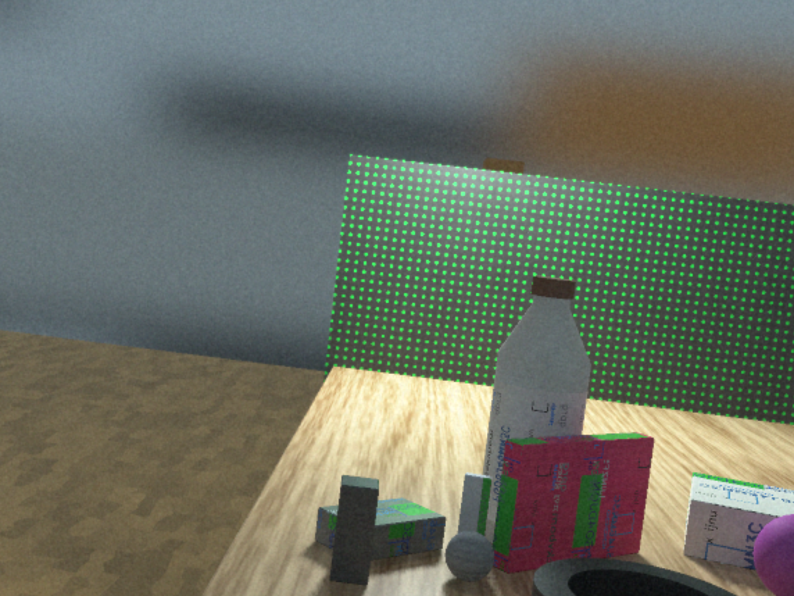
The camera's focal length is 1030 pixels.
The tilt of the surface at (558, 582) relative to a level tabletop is 0°.
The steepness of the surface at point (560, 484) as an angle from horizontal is 90°.
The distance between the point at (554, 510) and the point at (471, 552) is 8.2 centimeters.
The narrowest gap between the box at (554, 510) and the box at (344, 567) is 8.9 centimeters.
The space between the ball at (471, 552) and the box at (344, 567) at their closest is 4.7 centimeters.
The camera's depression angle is 5°.
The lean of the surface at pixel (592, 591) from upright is 0°.
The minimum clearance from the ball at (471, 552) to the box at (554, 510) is 1.9 centimeters.
